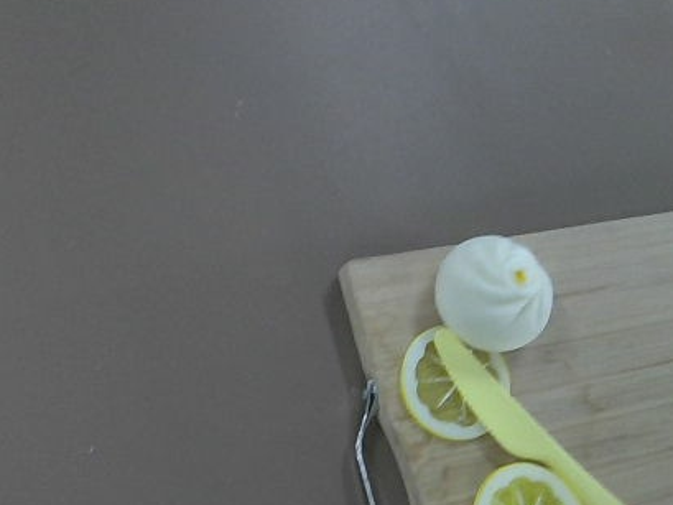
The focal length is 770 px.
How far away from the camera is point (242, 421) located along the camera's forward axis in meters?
0.358

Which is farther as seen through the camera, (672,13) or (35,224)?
(672,13)

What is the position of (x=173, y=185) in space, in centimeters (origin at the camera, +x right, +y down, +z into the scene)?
(-8.3, -3.4, 39.1)

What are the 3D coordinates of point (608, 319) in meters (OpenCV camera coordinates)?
(0.148, 0.037, 0.423)

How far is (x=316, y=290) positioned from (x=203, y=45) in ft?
0.495

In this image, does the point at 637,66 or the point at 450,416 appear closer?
the point at 450,416

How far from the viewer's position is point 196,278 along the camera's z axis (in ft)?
1.236

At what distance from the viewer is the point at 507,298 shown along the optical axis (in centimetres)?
36.3

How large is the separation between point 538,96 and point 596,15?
83mm

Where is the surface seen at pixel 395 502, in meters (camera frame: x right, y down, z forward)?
(0.029, 0.121, 0.364)

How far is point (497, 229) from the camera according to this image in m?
0.436

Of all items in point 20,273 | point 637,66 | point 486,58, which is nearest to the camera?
point 20,273

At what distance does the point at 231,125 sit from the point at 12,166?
0.113m

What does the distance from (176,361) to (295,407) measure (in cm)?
6.1

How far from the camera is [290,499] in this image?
35.1cm

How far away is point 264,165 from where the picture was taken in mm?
410

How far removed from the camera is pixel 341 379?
379 mm

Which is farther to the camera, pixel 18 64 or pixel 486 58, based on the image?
pixel 486 58

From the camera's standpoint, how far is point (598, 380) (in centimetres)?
40.5

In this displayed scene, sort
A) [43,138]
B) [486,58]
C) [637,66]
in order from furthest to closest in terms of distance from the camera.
[637,66] → [486,58] → [43,138]

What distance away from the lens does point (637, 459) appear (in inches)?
15.54

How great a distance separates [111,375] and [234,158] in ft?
0.431

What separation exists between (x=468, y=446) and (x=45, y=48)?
0.295 metres
